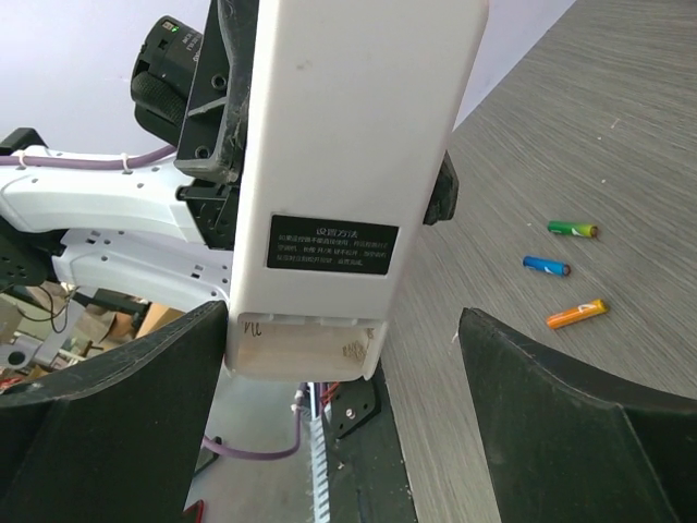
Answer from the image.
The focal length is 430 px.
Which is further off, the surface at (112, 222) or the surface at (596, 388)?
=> surface at (112, 222)
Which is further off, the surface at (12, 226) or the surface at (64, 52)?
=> surface at (64, 52)
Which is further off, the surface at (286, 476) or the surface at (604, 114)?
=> surface at (286, 476)
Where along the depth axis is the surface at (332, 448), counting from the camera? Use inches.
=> 18.3
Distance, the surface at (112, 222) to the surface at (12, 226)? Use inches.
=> 3.7
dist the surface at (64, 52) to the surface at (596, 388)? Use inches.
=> 28.6
